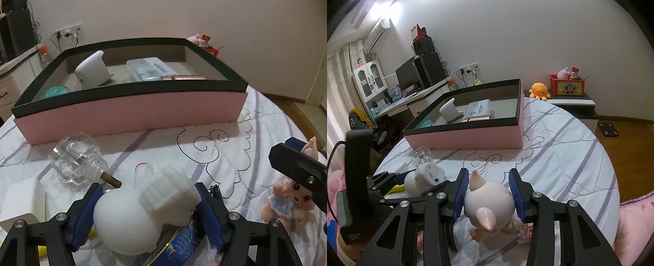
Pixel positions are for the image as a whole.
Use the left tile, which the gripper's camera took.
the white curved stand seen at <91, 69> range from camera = 0.20 metres
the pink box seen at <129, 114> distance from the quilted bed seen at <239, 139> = 0.13 metres
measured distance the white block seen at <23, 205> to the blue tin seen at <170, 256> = 0.11 metres
